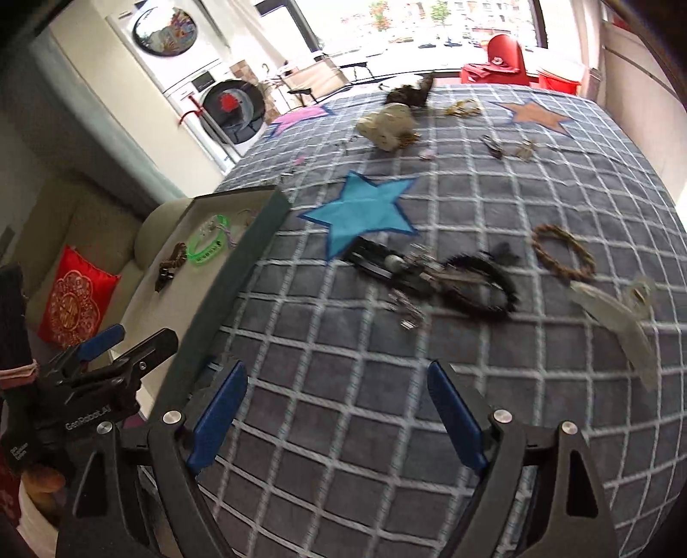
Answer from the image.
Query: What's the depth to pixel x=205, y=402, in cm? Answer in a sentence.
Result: Pixel x=205, y=402 sits about 8.0 cm away.
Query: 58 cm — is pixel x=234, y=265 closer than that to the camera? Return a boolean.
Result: True
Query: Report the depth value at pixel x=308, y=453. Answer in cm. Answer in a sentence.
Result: I'd estimate 15.9 cm.
